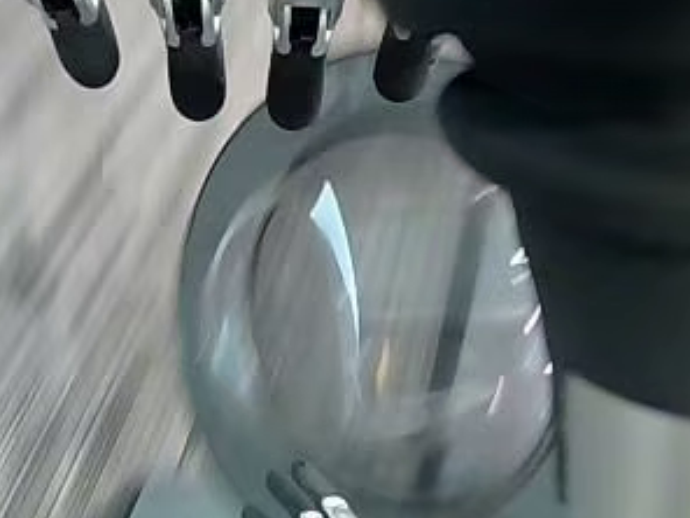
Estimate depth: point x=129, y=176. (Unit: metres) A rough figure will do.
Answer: 0.88 metres, roughly.
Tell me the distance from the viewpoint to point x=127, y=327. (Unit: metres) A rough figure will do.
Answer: Maybe 0.85 metres.
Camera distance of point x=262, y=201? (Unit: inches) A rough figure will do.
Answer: Roughly 17 inches.
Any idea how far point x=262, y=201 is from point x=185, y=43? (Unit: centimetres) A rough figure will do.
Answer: Estimated: 25 centimetres.
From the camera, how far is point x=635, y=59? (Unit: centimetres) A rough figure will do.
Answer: That's 5 centimetres.
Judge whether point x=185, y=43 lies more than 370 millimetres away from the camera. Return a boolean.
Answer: False
